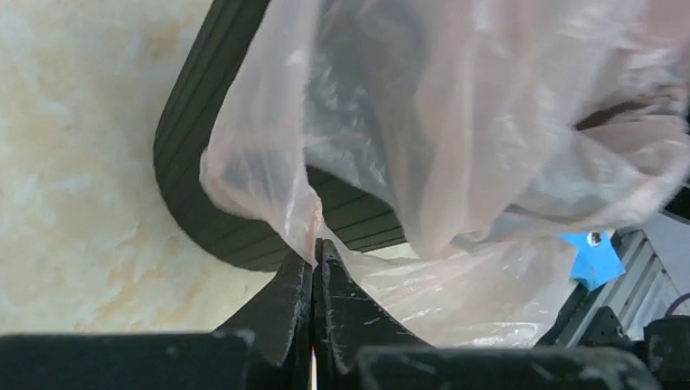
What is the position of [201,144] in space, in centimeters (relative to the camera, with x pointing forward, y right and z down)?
(29.8, -9.0, -3.2)

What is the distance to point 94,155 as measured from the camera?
0.34 metres

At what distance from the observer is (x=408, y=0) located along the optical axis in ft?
0.50

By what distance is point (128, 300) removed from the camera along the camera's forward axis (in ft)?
1.06

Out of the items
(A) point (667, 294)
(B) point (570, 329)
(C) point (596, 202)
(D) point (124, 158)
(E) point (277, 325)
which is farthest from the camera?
(A) point (667, 294)

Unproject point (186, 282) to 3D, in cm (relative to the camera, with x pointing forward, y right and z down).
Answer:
(35.0, -11.8, 6.4)

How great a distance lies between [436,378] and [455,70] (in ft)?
0.44

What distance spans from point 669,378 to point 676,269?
0.38 meters

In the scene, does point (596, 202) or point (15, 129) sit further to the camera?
point (15, 129)

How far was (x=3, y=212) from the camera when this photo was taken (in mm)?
293

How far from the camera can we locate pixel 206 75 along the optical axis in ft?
0.91

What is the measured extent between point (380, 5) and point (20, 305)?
0.28 metres

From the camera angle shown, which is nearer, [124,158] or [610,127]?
[610,127]

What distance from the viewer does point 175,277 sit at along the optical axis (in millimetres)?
346

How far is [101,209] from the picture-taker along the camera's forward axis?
330 millimetres

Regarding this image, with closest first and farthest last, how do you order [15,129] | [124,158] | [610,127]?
1. [610,127]
2. [15,129]
3. [124,158]

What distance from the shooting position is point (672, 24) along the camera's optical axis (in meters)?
0.20

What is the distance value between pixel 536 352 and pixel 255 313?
0.06 m

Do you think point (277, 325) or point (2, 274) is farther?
point (2, 274)

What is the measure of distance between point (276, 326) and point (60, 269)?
28.3 cm

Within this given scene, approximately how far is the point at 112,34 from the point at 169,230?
6.66 inches

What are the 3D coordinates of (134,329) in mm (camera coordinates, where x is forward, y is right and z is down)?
(319, -143, 91)

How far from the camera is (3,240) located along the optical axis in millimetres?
289
